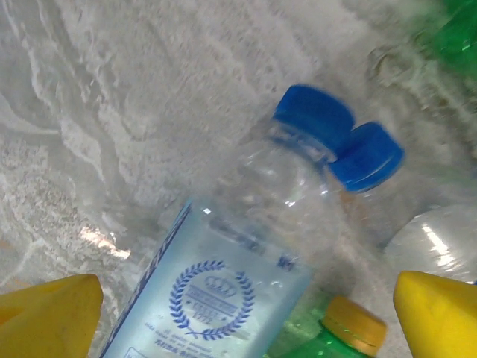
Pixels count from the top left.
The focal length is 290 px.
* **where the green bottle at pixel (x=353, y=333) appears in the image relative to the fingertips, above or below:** Below.
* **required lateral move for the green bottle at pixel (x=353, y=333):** Right.
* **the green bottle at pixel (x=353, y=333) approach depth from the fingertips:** 2.8 centimetres.
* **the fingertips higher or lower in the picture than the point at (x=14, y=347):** Higher.
